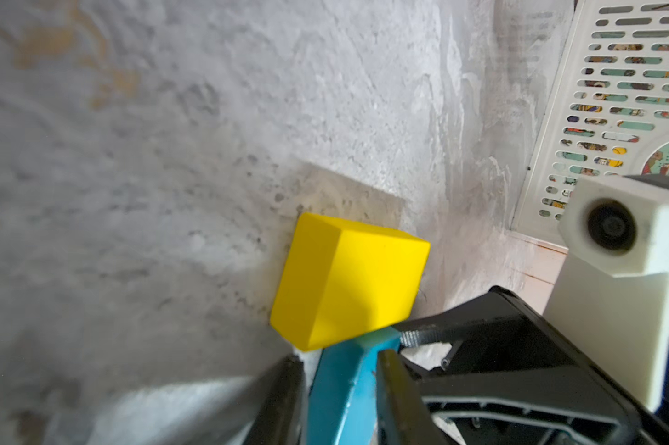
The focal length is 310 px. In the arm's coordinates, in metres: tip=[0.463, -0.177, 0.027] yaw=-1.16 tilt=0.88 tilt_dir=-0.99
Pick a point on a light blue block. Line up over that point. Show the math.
Light blue block: pixel (344, 386)
Spot straight below the gripper: (336, 360)
Gap right in the image ≈ 0.000 m
Gap up in the image ≈ -0.008 m
Image right, in the arm's axes = (cos(yaw), sin(yaw)) = (cos(-1.16), sin(-1.16)) = (0.399, -0.917)
Image up, in the arm's axes = (-sin(yaw), cos(yaw)) = (0.917, 0.399)
Move = gap right × image right + gap up × image up = 0.000 × (0.399, -0.917) + (-0.008) × (0.917, 0.399) = (-0.007, -0.003) m
New position = tip + move = (0.463, -0.177) + (-0.007, -0.003) = (0.456, -0.180) m
Distance to move = √((-0.007)² + (-0.003)²) = 0.008 m
Lined up already (within 0.02 m)? 0.008 < 0.02, so yes
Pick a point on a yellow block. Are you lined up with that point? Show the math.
Yellow block: pixel (353, 267)
Spot straight below the gripper: (336, 360)
Gap right in the image ≈ 0.000 m
Gap up in the image ≈ 0.034 m
Image right, in the arm's axes = (cos(yaw), sin(yaw)) = (cos(-1.16), sin(-1.16)) = (0.399, -0.917)
Image up, in the arm's axes = (-sin(yaw), cos(yaw)) = (0.917, 0.399)
Move = gap right × image right + gap up × image up = 0.000 × (0.399, -0.917) + 0.034 × (0.917, 0.399) = (0.031, 0.014) m
New position = tip + move = (0.463, -0.177) + (0.031, 0.014) = (0.494, -0.163) m
Distance to move = √(0.031² + 0.014²) = 0.034 m
Lined up (within 0.02 m)? 0.034 ≥ 0.02, so no
